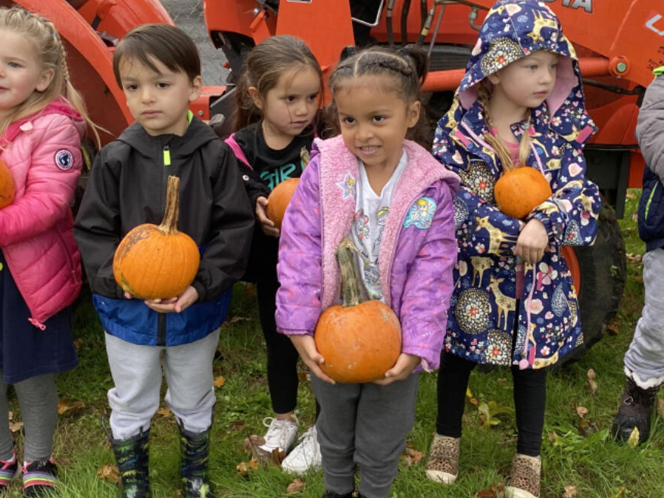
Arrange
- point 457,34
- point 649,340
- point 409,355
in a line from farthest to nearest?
point 457,34, point 649,340, point 409,355

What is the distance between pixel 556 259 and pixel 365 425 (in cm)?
84

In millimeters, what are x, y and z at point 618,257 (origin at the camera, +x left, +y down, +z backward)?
(-1274, 39, -3374)

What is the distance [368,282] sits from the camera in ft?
7.63

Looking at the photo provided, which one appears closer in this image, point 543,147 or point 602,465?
point 543,147

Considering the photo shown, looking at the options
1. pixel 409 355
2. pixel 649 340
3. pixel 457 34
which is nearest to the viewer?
pixel 409 355

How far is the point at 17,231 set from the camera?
244cm

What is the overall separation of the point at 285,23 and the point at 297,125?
887 mm

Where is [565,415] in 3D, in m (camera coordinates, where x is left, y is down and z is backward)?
(-1.02, 0.72, -3.35)

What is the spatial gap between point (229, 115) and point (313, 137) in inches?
33.1

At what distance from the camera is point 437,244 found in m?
2.28

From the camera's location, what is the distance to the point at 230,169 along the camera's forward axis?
2.46 meters

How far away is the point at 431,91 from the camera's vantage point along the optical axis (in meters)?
3.40

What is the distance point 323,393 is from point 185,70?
3.62ft

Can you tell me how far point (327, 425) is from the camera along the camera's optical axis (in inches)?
97.7

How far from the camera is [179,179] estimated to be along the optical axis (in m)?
2.36

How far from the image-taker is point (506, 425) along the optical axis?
330cm

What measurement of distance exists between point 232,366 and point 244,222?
1.55 meters

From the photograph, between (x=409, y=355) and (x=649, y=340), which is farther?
(x=649, y=340)

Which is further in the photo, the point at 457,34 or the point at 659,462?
the point at 457,34

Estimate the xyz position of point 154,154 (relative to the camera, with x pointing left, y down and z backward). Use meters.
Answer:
(0.55, -0.30, -2.40)

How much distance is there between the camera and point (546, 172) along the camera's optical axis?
2.51 metres

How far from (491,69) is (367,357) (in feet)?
3.38
